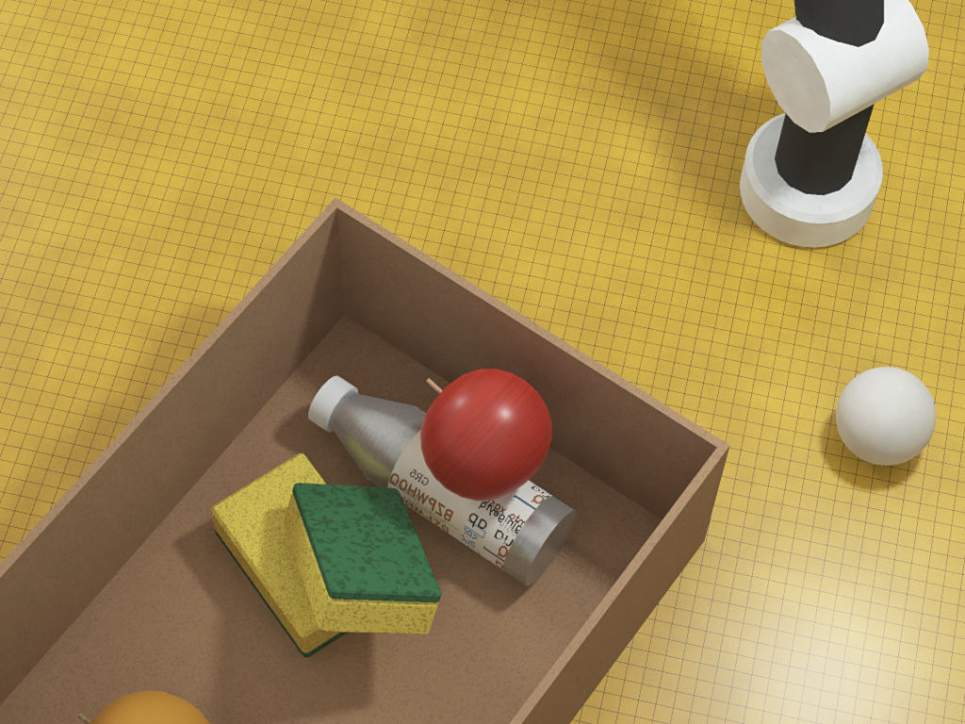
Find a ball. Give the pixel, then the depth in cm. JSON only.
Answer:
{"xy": [886, 416], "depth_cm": 120.5}

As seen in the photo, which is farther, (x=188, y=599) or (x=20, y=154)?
(x=20, y=154)

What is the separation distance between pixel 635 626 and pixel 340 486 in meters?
0.18

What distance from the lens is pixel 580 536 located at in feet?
4.00

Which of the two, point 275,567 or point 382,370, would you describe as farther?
point 382,370

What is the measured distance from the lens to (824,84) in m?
1.18

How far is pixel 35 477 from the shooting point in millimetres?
1234

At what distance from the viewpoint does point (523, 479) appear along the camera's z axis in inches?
44.82

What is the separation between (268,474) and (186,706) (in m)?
0.15

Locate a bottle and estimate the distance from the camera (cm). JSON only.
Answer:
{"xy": [400, 464], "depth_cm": 119.0}

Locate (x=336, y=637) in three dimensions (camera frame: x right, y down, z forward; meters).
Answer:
(-0.080, 0.152, 1.183)

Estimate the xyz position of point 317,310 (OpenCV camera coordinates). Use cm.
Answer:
(-9.6, -3.0, 124.5)

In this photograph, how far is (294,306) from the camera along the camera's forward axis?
1212mm

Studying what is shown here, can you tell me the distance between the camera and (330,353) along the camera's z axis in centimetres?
127.4

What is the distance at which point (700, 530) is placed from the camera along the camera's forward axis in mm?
1190

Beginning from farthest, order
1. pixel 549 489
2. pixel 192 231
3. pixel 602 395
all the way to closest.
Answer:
pixel 192 231
pixel 549 489
pixel 602 395

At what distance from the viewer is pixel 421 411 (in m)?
1.21

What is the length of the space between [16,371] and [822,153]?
0.49 meters

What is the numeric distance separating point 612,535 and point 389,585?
16.3 centimetres
